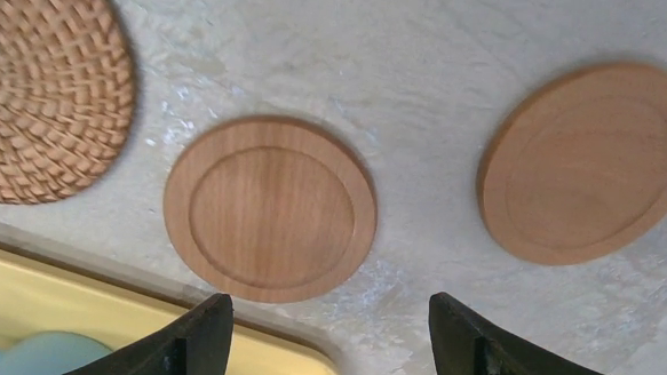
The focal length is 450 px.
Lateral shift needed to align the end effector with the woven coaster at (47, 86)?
10.0 centimeters left to line up with the woven coaster at (47, 86).
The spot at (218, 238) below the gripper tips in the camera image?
No.
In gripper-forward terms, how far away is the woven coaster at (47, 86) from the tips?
About 6.3 centimeters, forward only.
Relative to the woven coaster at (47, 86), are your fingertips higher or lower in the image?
The fingertips are lower in the image.
